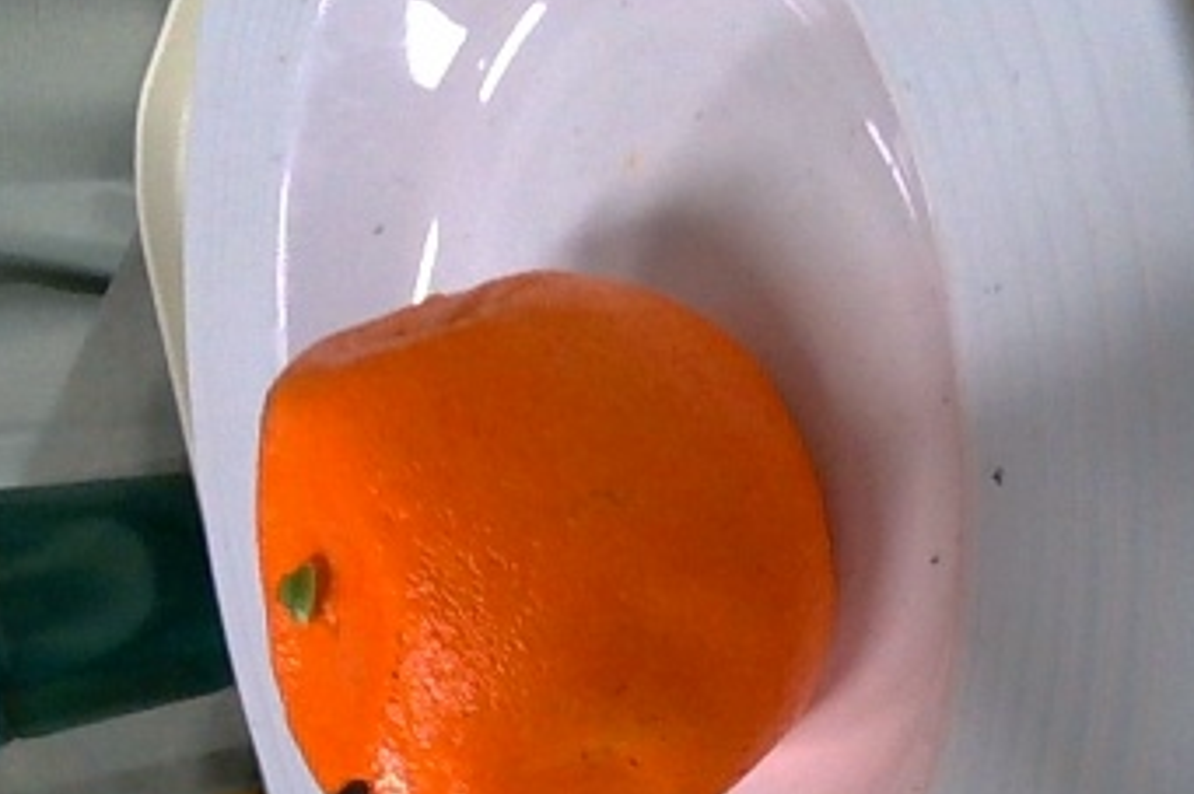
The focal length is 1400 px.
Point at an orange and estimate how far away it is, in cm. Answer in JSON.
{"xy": [547, 540], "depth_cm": 14.1}
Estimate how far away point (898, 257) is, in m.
0.156
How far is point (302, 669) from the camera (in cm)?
16.0
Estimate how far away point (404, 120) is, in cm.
22.4
